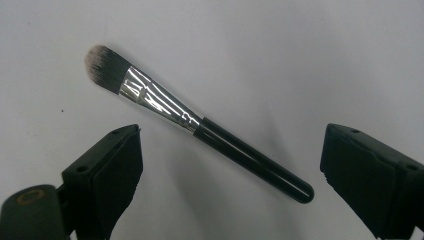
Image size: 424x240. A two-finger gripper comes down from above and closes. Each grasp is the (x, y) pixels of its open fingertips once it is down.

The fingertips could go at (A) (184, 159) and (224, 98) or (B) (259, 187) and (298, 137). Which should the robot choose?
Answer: A

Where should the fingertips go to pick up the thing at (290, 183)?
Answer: [[184, 153], [220, 101]]

